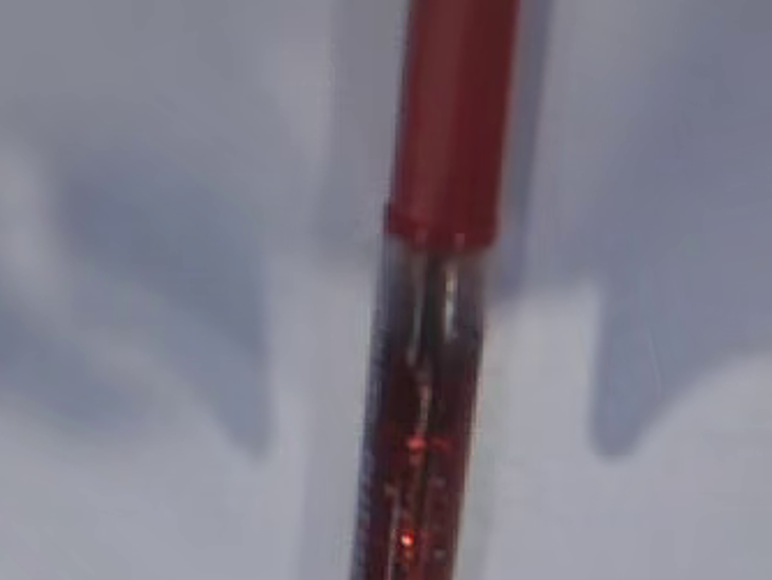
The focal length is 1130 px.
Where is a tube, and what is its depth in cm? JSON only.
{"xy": [417, 470], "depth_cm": 14.9}
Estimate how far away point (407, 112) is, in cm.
13.2
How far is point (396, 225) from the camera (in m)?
0.137
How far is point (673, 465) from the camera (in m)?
0.159
